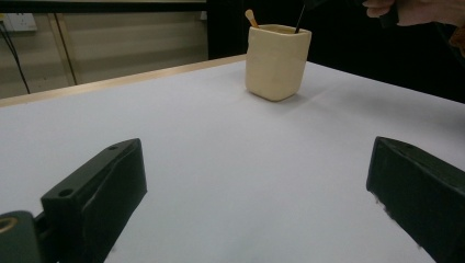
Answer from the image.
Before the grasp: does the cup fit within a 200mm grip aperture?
yep
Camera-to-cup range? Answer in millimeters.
It's about 363mm away.
